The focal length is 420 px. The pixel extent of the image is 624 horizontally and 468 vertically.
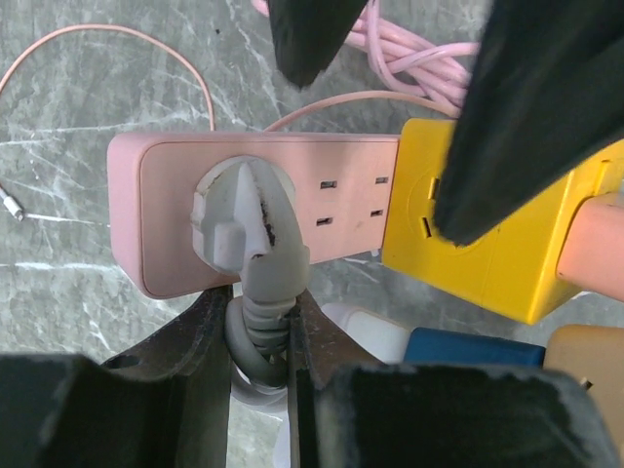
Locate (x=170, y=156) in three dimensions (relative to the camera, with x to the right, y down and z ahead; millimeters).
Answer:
(-35, -19, 101)

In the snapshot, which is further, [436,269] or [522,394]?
[436,269]

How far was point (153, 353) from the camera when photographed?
7.8 cm

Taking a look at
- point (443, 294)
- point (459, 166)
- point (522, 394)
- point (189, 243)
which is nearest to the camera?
point (522, 394)

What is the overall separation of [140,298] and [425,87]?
0.863 ft

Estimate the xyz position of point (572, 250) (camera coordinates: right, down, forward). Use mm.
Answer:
(77, 5, 130)

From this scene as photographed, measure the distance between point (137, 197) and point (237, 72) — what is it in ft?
0.79

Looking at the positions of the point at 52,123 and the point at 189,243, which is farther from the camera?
the point at 52,123

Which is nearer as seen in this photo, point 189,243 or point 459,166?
point 459,166

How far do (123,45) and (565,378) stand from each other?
35.9 cm

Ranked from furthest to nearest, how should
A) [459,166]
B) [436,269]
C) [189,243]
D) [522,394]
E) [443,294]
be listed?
[443,294] → [436,269] → [189,243] → [459,166] → [522,394]

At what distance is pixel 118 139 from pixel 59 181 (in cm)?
25.9

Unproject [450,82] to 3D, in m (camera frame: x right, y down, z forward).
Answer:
(0.095, -0.105, 0.297)

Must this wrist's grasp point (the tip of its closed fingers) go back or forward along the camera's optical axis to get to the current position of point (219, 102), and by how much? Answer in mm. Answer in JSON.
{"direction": "forward", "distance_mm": 164}

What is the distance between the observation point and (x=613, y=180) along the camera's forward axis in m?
0.14

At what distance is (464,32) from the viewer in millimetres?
304

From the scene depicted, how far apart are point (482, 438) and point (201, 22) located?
34.2 cm

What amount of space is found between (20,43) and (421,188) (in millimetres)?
342

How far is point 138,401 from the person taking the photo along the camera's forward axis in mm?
44

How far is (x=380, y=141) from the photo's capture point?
15.3 cm

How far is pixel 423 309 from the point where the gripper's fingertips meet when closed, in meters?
0.19

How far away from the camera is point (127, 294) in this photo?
1.049 feet

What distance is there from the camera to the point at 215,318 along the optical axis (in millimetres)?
102

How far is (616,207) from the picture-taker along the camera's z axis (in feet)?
0.42

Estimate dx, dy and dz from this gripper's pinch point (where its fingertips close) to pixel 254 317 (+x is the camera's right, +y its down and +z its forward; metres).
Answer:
(0.003, 0.003, -0.043)

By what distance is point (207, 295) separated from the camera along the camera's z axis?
0.12 m

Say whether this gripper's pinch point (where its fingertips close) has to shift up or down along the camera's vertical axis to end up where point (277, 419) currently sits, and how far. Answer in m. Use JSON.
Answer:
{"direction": "down", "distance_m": 0.123}
